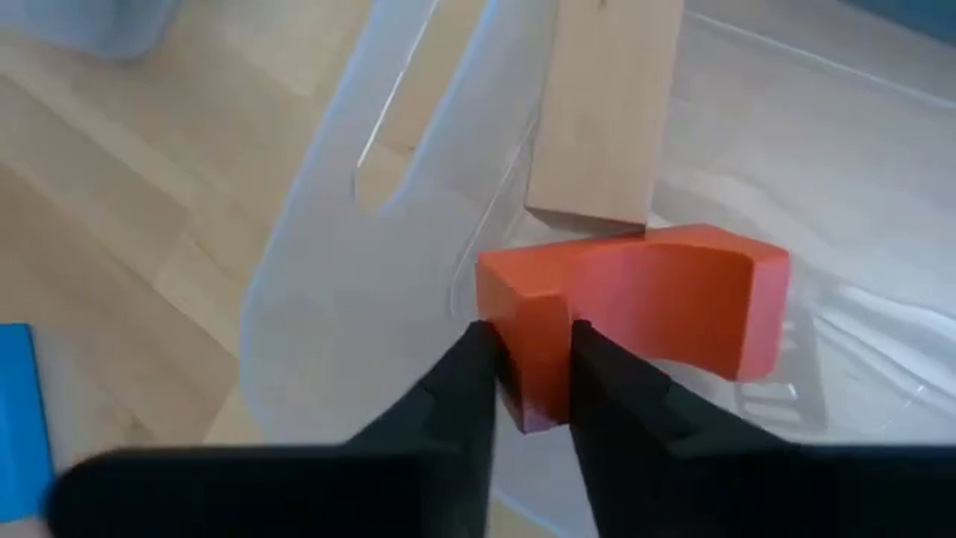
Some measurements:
Operator: Alignment to the orange arch block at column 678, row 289, two components please: lateral and vertical. In centimeters, please. Round it. Write numbers in words.
Robot: Four centimetres right, one centimetre up.
